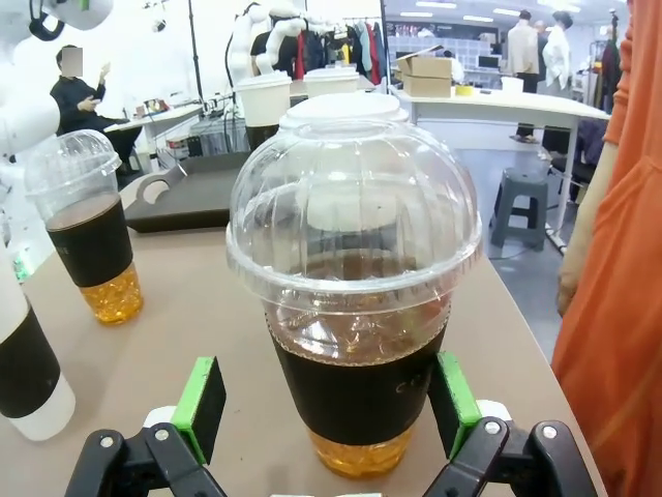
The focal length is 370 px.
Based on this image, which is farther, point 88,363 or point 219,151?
point 219,151

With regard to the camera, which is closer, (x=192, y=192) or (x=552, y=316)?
(x=192, y=192)

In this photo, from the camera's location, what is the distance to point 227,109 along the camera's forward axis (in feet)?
6.844

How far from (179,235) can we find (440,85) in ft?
4.634

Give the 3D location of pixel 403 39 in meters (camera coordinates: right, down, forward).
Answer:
(0.964, -2.946, 4.397)

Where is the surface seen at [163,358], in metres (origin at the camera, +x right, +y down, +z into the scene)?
(-0.137, 0.081, 0.278)

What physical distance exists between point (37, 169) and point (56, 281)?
229 millimetres

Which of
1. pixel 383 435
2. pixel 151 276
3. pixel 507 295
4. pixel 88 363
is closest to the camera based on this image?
pixel 383 435

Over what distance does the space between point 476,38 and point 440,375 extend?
5551 mm

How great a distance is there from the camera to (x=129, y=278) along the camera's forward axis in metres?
0.313

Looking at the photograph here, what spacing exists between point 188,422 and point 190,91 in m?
2.637

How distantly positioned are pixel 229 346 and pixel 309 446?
0.116 metres

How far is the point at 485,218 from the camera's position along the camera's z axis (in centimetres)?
239.3

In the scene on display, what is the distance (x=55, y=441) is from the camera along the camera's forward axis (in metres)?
0.198

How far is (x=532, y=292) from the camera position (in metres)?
1.707

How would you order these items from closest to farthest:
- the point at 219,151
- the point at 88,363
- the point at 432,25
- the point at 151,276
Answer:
the point at 88,363
the point at 151,276
the point at 219,151
the point at 432,25

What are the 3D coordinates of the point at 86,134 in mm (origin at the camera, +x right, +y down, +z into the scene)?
(-198, -101, 246)

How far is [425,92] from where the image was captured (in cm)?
151.0

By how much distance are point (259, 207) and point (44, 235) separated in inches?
30.57

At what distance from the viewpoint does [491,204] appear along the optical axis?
8.552ft

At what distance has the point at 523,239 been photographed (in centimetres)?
205.5

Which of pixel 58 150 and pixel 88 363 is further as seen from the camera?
pixel 88 363

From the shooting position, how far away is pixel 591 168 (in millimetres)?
2102
